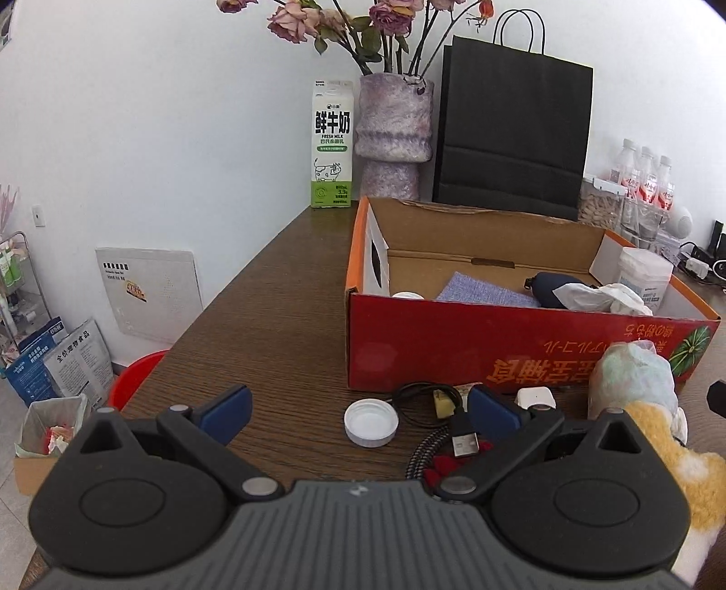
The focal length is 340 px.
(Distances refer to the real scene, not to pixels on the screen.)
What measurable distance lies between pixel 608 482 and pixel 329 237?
435mm

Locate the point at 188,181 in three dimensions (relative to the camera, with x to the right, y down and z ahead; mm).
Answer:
(-407, -290, 695)

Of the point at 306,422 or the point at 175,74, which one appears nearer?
the point at 306,422

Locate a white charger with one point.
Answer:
(536, 400)

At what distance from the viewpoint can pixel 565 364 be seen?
18.8 centimetres

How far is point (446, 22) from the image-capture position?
45.0cm

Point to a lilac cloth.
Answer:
[483,293]

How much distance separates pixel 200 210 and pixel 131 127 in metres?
0.32

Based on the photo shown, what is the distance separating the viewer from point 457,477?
0.203ft

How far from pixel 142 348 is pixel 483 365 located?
1.19 m

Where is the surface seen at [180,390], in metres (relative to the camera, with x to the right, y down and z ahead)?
(-0.121, 0.058, 0.200)

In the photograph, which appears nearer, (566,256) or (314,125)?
(566,256)

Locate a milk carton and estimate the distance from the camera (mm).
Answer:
(332, 145), 531 mm

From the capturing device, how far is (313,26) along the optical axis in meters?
0.35

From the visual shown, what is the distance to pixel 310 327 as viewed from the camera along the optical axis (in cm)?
27.1

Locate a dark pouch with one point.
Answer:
(551, 286)

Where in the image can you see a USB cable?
(456, 436)

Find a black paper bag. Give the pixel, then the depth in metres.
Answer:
[513,132], 0.460 metres

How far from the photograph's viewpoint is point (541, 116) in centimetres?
43.5

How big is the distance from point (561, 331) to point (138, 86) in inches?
37.79

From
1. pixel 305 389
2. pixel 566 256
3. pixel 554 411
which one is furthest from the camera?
pixel 566 256

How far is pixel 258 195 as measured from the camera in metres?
0.69

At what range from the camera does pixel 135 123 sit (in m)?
0.63
